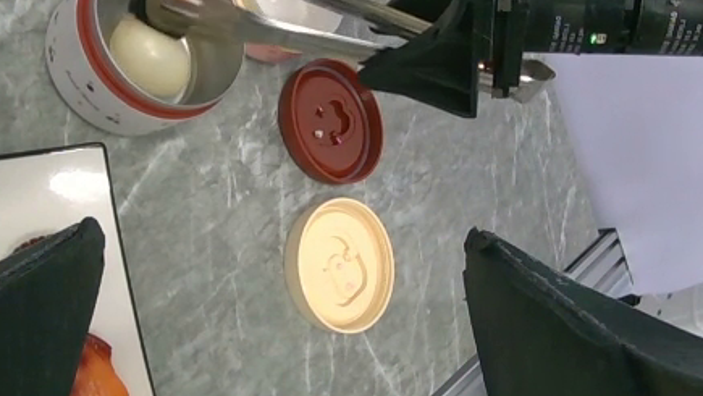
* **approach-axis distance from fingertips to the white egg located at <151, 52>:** 24 centimetres
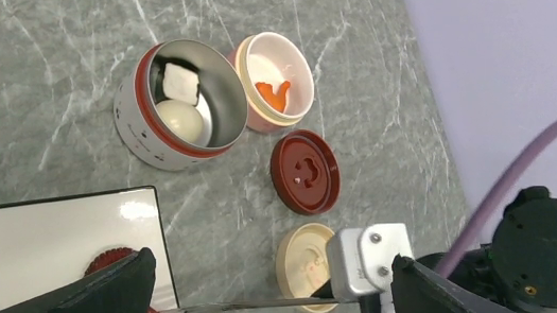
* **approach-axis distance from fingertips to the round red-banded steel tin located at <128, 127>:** 23 centimetres
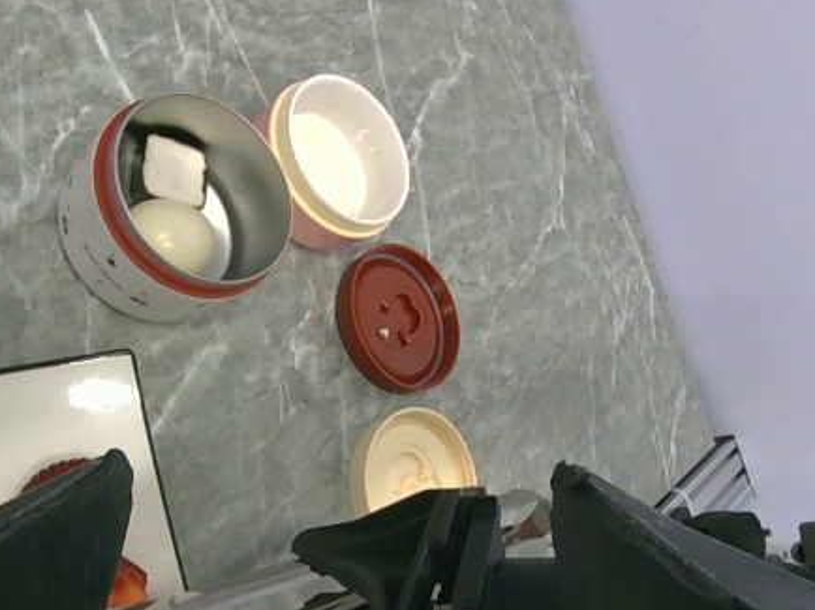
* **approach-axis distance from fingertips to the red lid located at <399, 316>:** 33 centimetres
